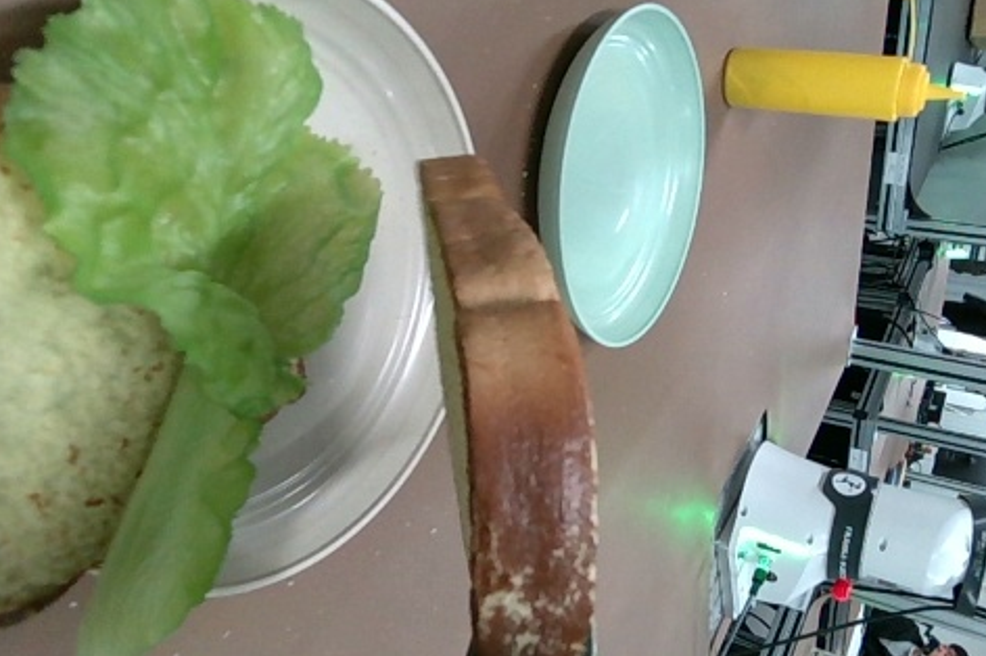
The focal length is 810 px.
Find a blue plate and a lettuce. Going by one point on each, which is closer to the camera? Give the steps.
Blue plate: at (623, 149), depth ≈ 50.4 cm
Lettuce: at (199, 209), depth ≈ 19.1 cm
Compare the depths: 19.1 < 50.4
Closer: lettuce
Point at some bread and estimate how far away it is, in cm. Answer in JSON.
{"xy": [42, 387], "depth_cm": 16.6}
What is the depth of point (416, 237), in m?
0.34
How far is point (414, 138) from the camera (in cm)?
31.7
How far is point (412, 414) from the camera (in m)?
0.34
